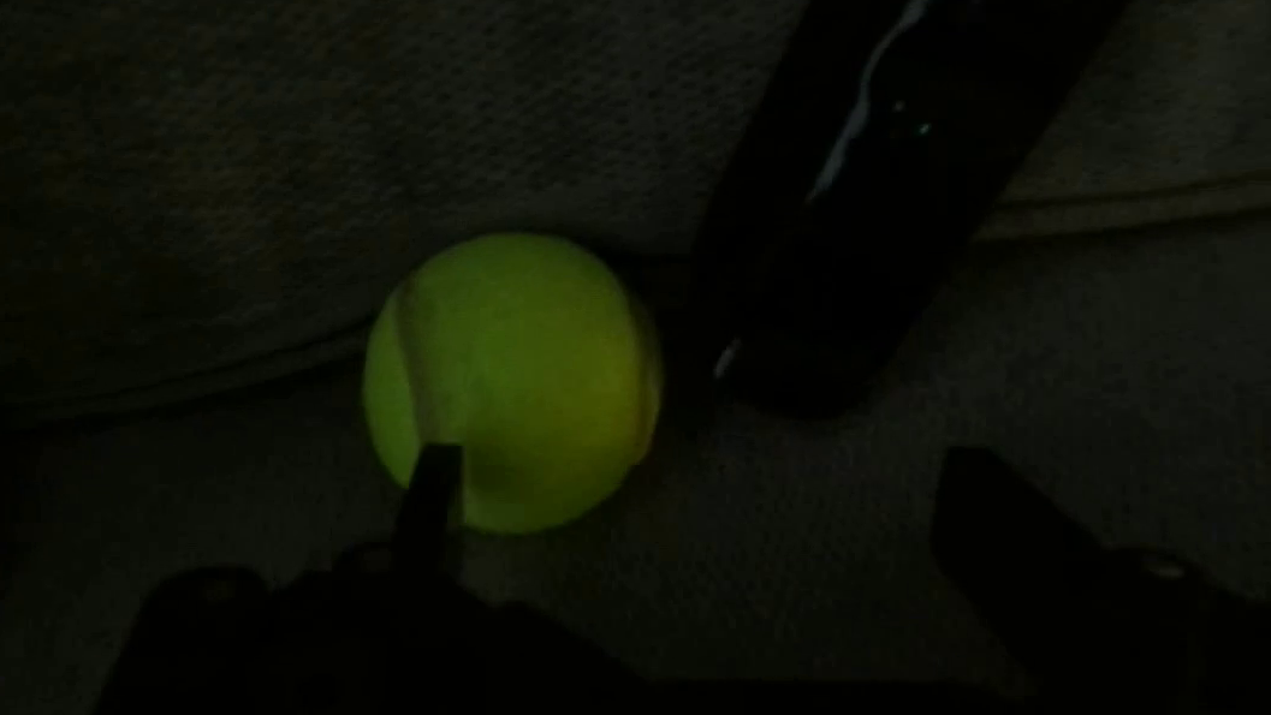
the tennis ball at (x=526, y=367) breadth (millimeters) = 58
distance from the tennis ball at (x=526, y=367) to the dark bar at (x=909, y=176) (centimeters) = 7.5
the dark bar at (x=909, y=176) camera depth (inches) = 6.1
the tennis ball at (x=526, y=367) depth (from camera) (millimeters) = 161
